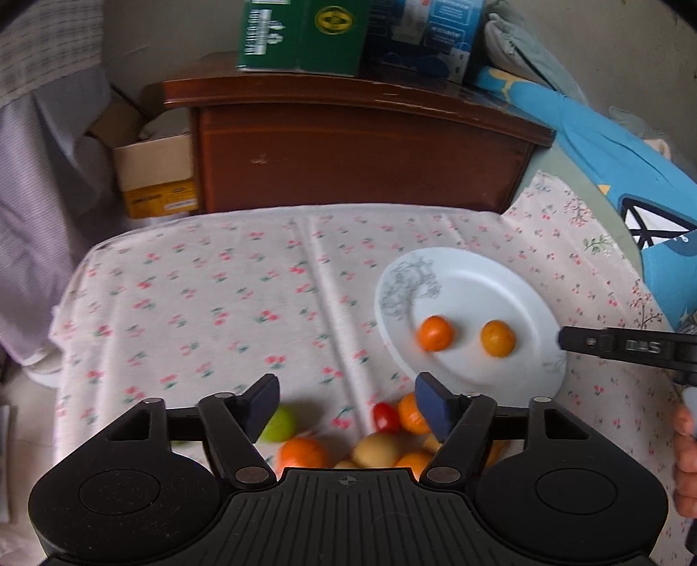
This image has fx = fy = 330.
The distance from the camera to the desk at (194,305) comes out to 269 mm.
The depth of the surface at (261,176) is 345 mm.
In the depth comparison of the surface at (478,500) and the grey flower sketch at (423,278), the closer one is the surface at (478,500).
